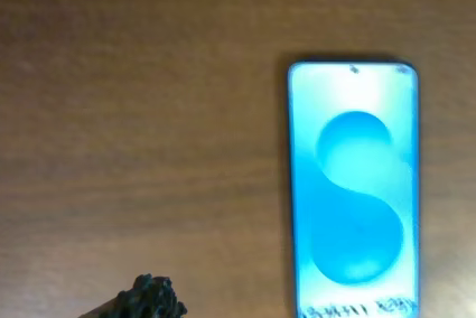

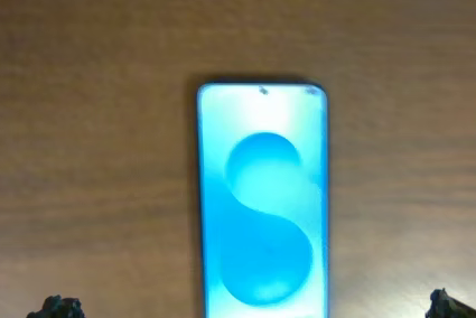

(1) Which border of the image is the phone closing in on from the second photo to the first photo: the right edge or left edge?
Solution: Right edge.
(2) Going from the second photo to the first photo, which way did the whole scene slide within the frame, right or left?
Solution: Right.
